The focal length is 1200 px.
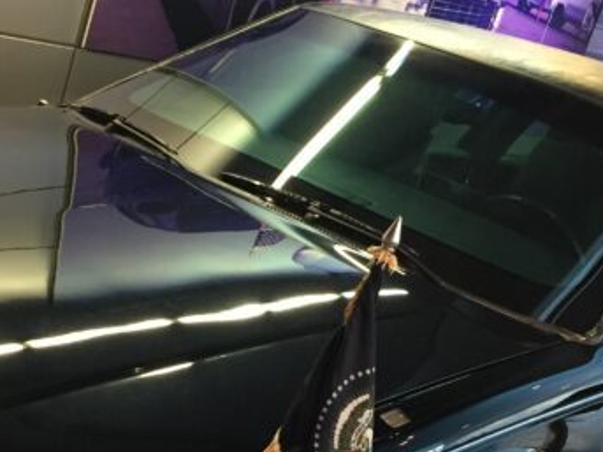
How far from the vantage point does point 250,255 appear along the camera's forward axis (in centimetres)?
245

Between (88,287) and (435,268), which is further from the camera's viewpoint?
(435,268)

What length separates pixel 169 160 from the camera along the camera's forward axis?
2.98m

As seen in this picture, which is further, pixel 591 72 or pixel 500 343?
pixel 591 72

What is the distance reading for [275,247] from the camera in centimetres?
255

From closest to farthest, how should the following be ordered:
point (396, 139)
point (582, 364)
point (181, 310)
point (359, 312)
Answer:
point (359, 312) < point (181, 310) < point (582, 364) < point (396, 139)

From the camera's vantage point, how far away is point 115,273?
2.18 metres

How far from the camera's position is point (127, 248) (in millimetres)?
2308

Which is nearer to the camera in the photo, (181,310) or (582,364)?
(181,310)

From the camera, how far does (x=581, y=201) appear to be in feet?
9.53

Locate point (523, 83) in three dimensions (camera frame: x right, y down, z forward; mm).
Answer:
(568, -364, 3186)

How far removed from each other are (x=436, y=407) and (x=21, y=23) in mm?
3778

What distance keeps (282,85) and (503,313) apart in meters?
0.96

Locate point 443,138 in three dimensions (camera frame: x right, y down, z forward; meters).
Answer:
(0.35, -0.22, 3.04)

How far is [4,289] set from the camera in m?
2.00

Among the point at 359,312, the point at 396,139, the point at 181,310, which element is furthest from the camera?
the point at 396,139

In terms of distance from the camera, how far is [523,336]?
2546 mm

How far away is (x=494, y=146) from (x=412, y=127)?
209mm

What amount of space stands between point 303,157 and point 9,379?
1.36 meters

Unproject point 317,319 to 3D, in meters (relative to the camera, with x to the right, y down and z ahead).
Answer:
(0.03, 0.18, 2.27)

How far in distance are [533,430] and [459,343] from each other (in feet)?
0.75

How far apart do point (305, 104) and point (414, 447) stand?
4.33 feet

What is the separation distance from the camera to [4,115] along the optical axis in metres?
3.10
